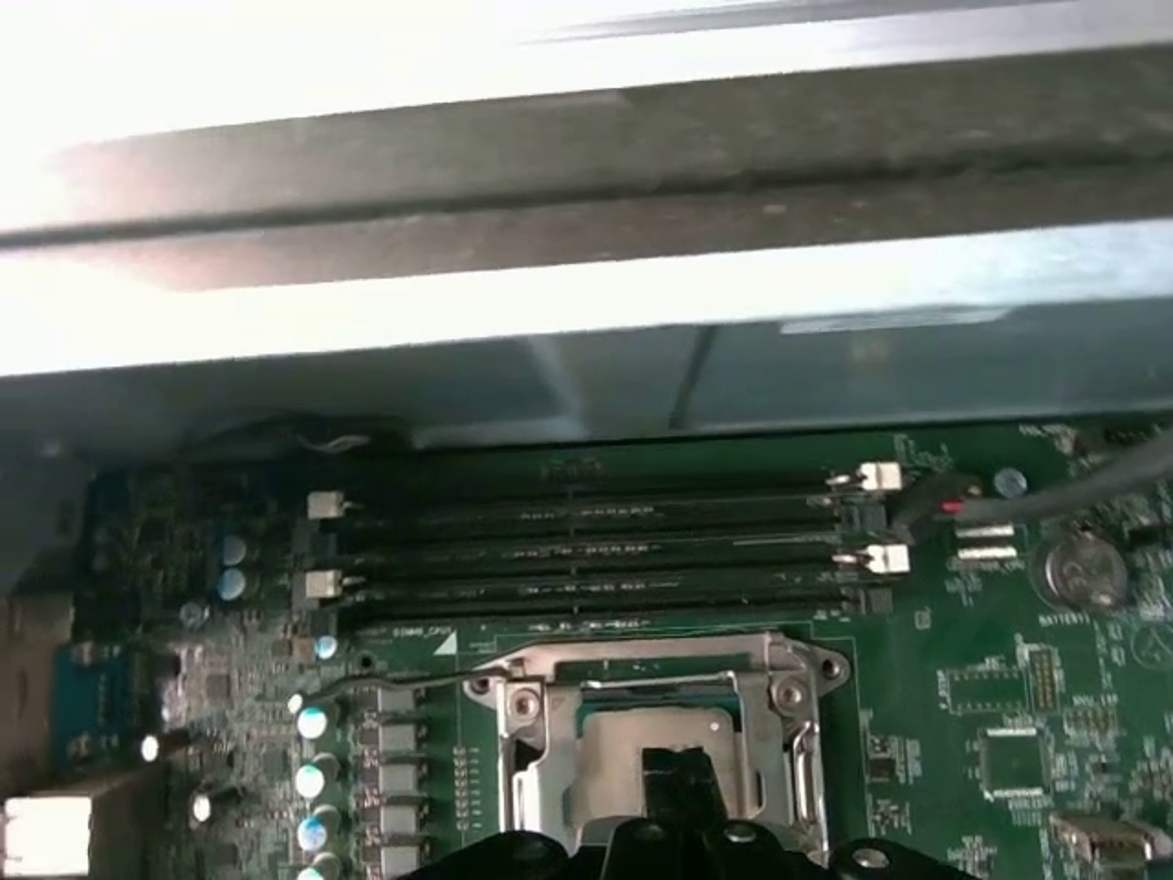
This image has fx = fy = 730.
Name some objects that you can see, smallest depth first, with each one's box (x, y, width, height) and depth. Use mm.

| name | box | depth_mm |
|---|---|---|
| black cable | [176, 411, 235, 49] | 173 |
| metal CPU socket | [466, 634, 383, 218] | 185 |
| silver capacitor | [189, 785, 51, 42] | 185 |
| silver capacitor | [295, 805, 46, 49] | 186 |
| green motherboard | [77, 424, 1096, 456] | 188 |
| silver capacitor | [293, 754, 48, 45] | 188 |
| black memory slot | [357, 565, 530, 40] | 193 |
| black memory slot | [407, 469, 427, 37] | 193 |
| black cable | [304, 667, 204, 37] | 196 |
| black memory slot | [330, 532, 511, 49] | 196 |
| black memory slot | [337, 587, 526, 44] | 197 |
| black memory slot | [332, 495, 528, 53] | 197 |
| black memory slot | [323, 510, 520, 46] | 199 |

